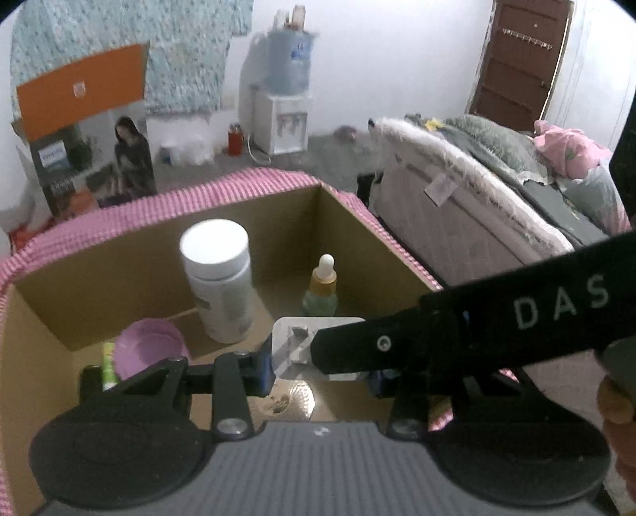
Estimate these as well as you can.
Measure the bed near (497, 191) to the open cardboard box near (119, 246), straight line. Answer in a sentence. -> The bed near (497, 191) and the open cardboard box near (119, 246) are 592 millimetres apart.
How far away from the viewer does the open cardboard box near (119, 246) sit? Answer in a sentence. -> From the viewpoint of this photo, the open cardboard box near (119, 246) is 202 millimetres away.
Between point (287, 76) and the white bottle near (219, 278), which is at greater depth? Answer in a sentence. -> Between point (287, 76) and the white bottle near (219, 278), the more distant from the lens is point (287, 76).
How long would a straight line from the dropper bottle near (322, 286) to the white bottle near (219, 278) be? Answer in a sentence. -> Taking depth into account, the dropper bottle near (322, 286) and the white bottle near (219, 278) are 80 millimetres apart.
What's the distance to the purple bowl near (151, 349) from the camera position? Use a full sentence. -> The distance between the camera and the purple bowl near (151, 349) comes out to 238 millimetres.
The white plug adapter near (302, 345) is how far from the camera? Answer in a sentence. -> The distance between the camera and the white plug adapter near (302, 345) comes out to 129 millimetres.
